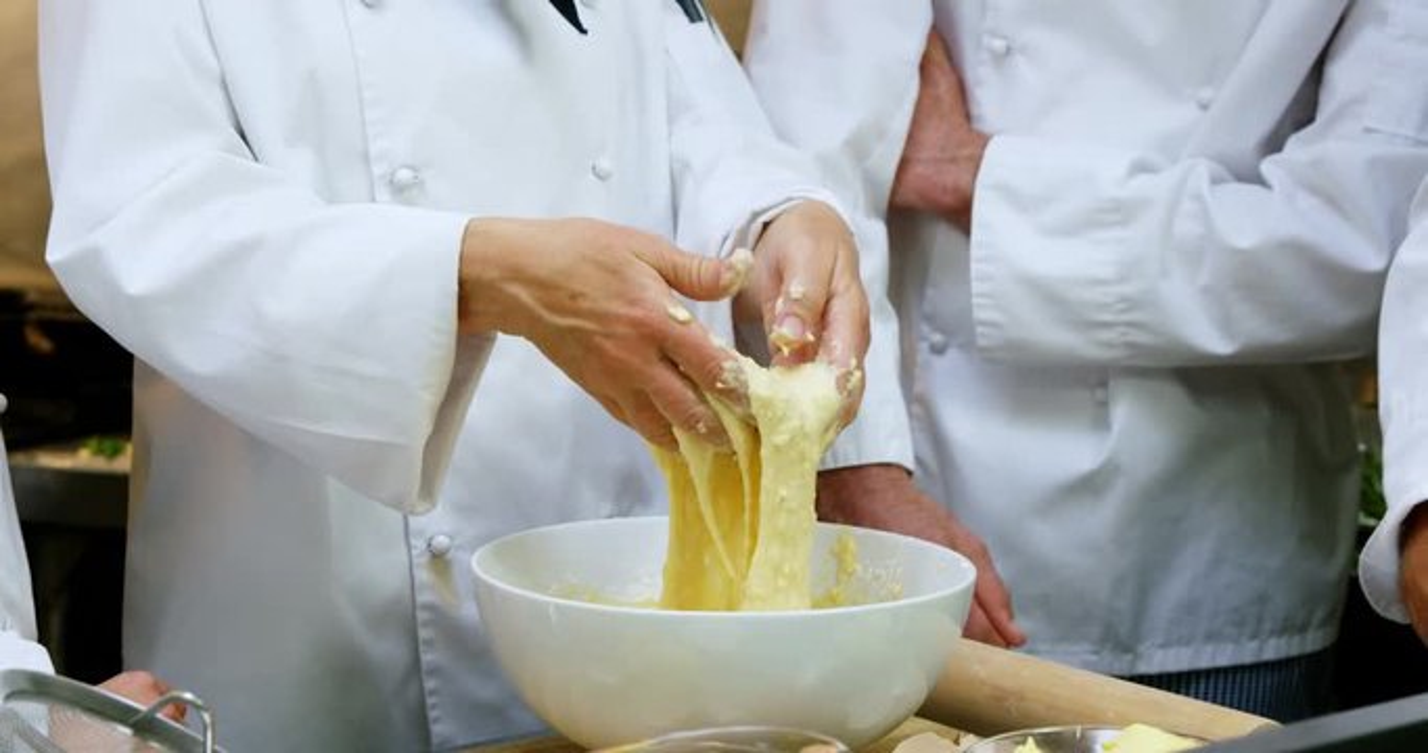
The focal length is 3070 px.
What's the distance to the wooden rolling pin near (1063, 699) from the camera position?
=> About 156 cm.
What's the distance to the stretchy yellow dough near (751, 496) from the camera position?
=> About 156 cm.
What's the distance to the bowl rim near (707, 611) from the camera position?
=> About 150 cm.
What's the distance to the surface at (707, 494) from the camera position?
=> About 157 cm.
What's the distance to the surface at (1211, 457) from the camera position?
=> About 206 cm.
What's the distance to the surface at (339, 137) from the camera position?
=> About 166 cm.
